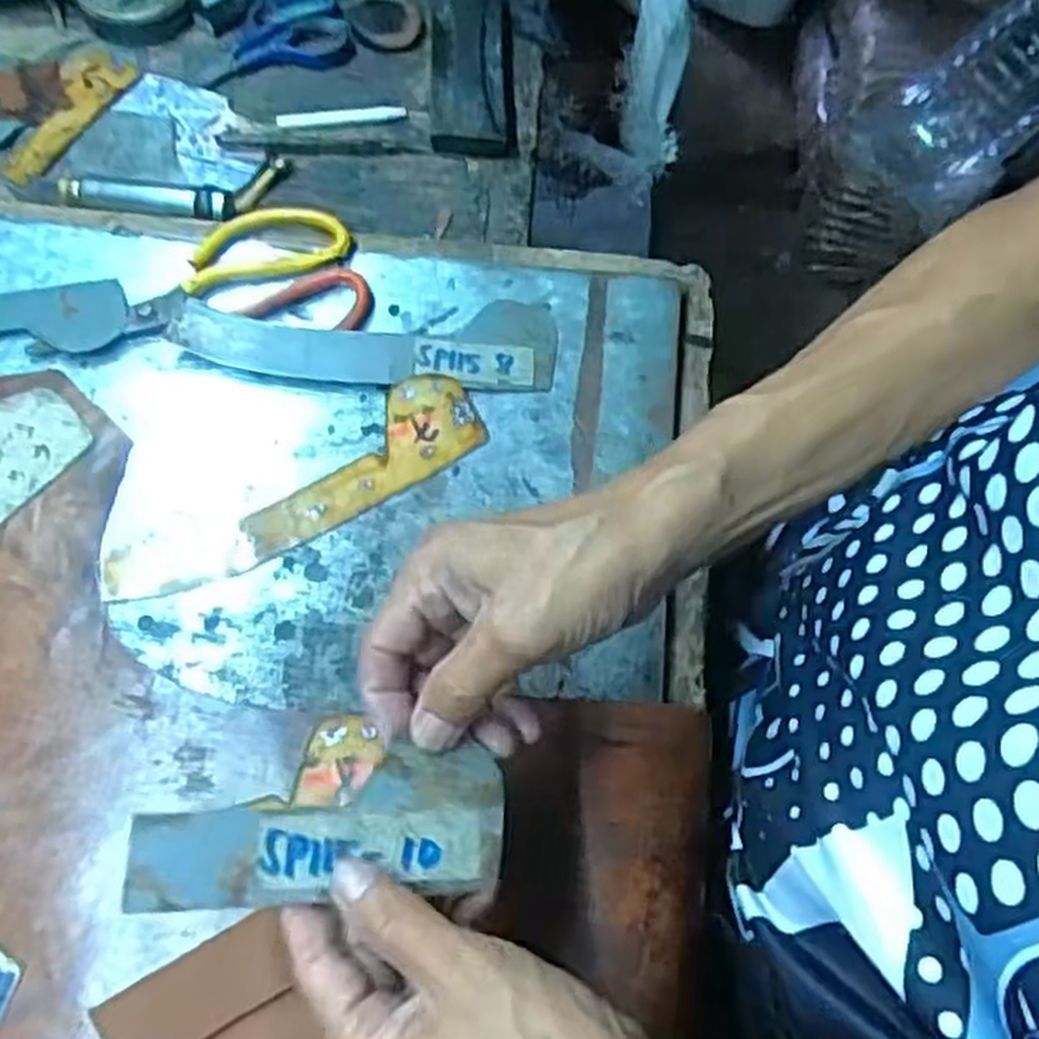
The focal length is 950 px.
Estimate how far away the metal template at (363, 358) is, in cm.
52.6
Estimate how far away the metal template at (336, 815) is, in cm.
33.8
